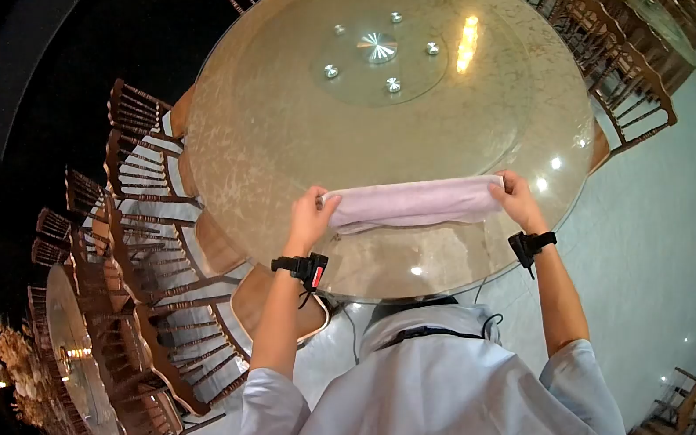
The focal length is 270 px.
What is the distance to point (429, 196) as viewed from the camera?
20.14 inches

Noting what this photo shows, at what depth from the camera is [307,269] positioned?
1.552 feet

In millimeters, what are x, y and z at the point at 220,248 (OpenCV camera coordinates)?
(-591, 143, 1155)

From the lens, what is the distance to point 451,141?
723 mm

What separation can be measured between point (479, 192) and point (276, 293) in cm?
41.1

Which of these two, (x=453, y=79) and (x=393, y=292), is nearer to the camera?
(x=393, y=292)

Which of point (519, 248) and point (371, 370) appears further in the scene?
point (519, 248)

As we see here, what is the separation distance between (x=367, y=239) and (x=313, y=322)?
0.486 metres

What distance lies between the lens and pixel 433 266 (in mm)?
656

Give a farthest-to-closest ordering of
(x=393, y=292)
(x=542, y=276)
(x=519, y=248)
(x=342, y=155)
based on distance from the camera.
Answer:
(x=342, y=155), (x=393, y=292), (x=519, y=248), (x=542, y=276)

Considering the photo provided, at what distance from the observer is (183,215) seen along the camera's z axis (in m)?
1.652

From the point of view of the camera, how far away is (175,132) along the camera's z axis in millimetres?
1335

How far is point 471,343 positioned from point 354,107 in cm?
71.3

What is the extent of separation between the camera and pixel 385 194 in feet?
1.695

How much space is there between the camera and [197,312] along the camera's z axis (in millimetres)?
1499

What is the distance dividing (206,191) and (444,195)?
0.734 m

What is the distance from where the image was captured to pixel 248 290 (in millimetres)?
1041

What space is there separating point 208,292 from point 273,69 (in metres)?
1.351

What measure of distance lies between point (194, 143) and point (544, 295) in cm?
113.3

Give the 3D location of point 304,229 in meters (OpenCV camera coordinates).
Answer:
(-0.074, 0.021, 0.458)

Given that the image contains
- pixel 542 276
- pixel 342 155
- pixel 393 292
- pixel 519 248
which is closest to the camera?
pixel 542 276

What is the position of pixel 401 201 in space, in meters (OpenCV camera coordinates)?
(0.105, -0.030, 0.523)
